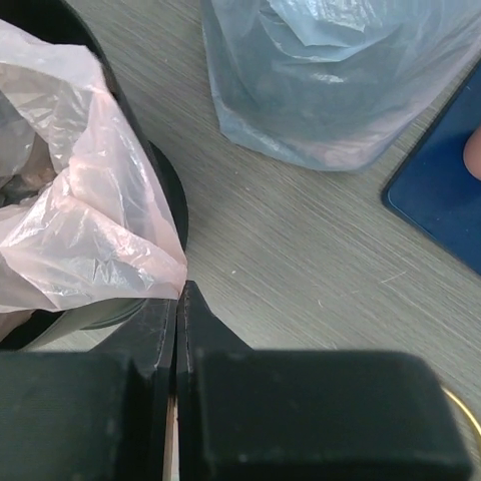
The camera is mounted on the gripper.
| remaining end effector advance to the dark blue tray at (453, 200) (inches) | 8.2 |
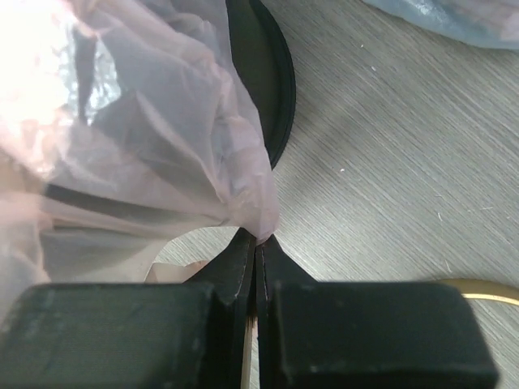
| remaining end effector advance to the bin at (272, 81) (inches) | 6.9 |
